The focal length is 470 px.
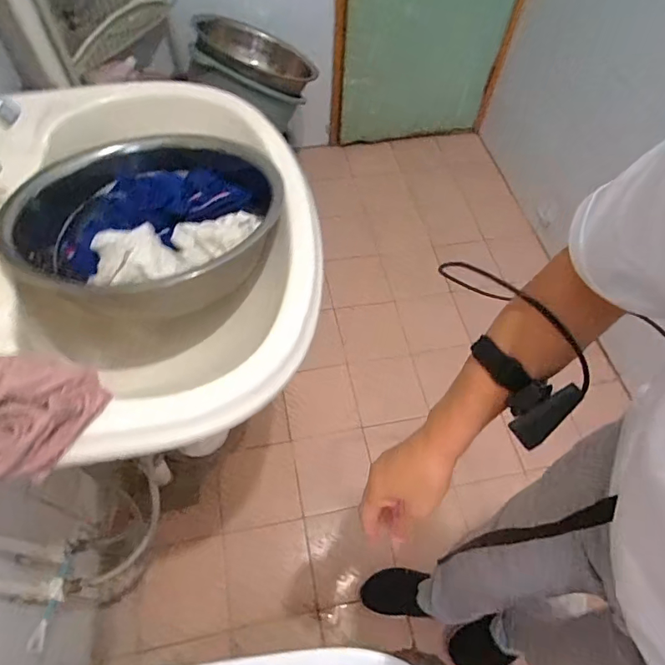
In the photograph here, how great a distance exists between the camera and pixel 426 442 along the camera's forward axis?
0.477 metres

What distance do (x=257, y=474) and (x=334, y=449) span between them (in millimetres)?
226

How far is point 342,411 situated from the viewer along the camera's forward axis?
142.1 cm

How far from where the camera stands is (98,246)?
67.5 cm

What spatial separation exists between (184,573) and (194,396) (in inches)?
34.03

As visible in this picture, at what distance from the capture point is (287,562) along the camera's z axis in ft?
4.022

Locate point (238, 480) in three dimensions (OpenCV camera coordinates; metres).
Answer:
(-0.260, 0.403, 1.314)

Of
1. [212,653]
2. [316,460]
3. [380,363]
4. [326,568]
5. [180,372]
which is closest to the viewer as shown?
[180,372]

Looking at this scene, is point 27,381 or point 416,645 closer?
point 27,381

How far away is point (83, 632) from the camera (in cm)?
106.3

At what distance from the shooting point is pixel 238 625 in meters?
1.150

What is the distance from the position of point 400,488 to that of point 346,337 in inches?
42.22

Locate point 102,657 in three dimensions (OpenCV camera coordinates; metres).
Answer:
(-0.502, 0.702, 1.055)

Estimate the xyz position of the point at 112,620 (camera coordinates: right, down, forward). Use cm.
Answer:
(-50.5, 65.5, 110.7)

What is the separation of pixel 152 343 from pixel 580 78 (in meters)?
0.596

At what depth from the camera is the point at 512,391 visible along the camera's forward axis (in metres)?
0.445

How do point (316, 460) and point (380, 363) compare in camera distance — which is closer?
point (316, 460)

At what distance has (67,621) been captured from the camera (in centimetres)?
105.7

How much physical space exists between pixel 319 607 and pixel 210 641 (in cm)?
25.8

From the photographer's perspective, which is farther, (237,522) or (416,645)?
(237,522)

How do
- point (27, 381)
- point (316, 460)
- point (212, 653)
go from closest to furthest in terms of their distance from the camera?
point (27, 381)
point (212, 653)
point (316, 460)

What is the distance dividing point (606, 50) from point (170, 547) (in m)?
1.305

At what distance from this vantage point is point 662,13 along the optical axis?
1.010 ft
